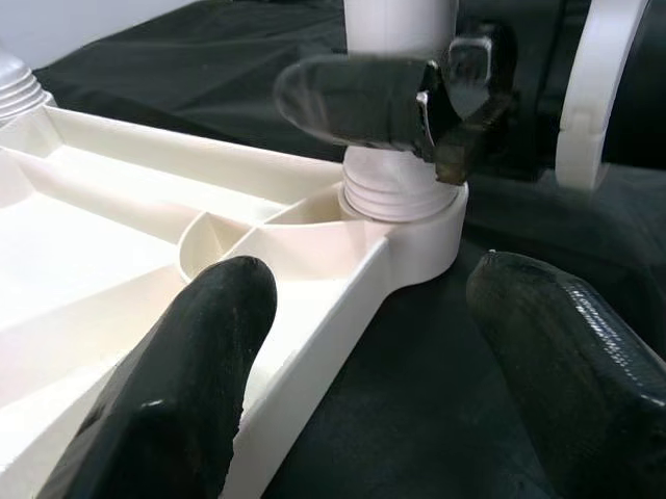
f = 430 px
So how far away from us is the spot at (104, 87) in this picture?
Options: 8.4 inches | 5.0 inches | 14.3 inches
14.3 inches
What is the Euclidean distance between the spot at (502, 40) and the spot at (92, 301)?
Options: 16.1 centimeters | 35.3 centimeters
16.1 centimeters
